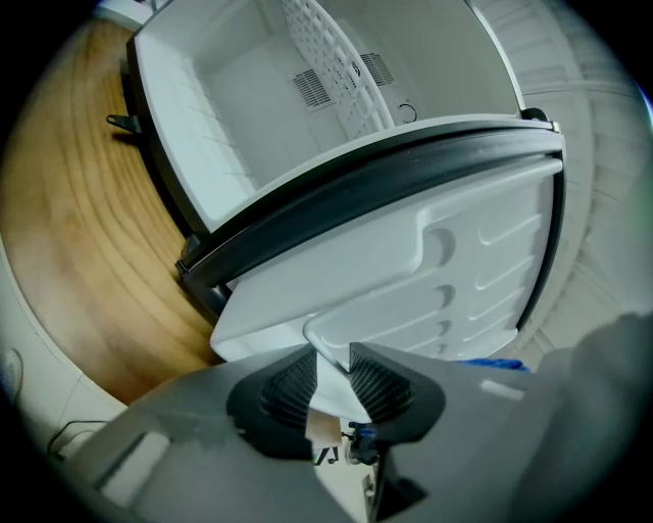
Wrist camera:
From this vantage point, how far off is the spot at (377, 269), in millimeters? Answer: Around 62mm
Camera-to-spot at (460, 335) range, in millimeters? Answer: Around 199mm
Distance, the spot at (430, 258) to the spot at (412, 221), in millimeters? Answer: Around 63mm
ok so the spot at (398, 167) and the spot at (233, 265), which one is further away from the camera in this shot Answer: The spot at (233, 265)
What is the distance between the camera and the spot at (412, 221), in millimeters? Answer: Around 76mm
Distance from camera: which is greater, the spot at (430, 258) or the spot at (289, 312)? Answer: The spot at (430, 258)
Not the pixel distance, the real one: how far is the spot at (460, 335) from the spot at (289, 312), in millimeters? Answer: Around 283mm
